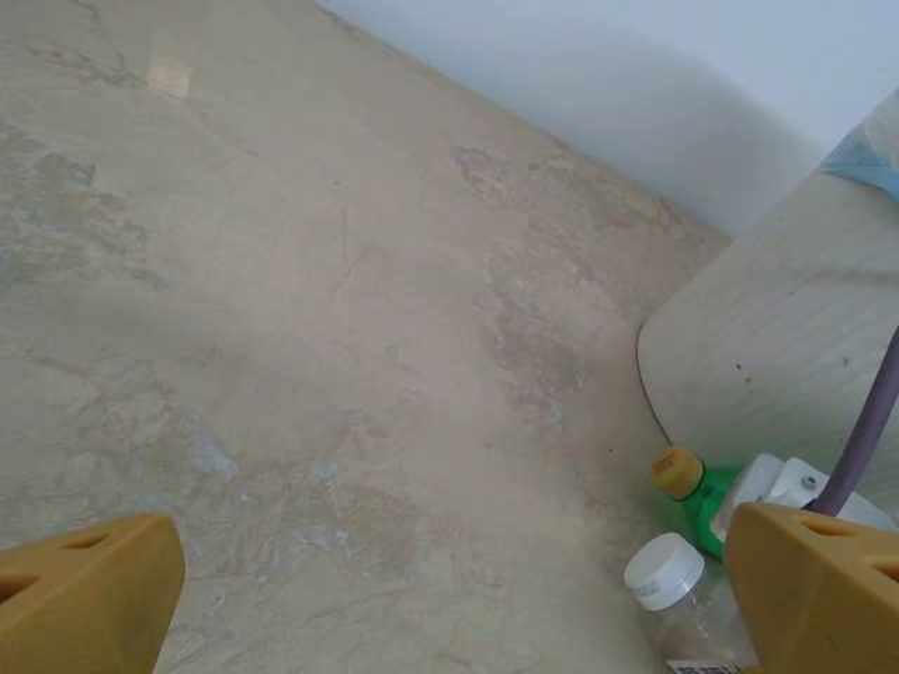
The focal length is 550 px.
Input: Looking down the gripper's axis, how far ahead of the tips is the bottle at (694, 625)?
a: 6 centimeters b: 12 centimeters
Output: b
Input: Tell me the end-effector-frame translation to the white cap at (663, 572).
a: left by 11 centimeters / down by 16 centimeters / forward by 13 centimeters b: right by 11 centimeters / down by 16 centimeters / forward by 13 centimeters c: right by 11 centimeters / up by 16 centimeters / forward by 13 centimeters d: left by 11 centimeters / up by 16 centimeters / forward by 13 centimeters
Output: b
Input: In the wrist camera's image, what's the vertical gap between the bottle at (694, 625) and the gripper's pointing direction?
a: down by 19 centimeters b: up by 19 centimeters
Output: a
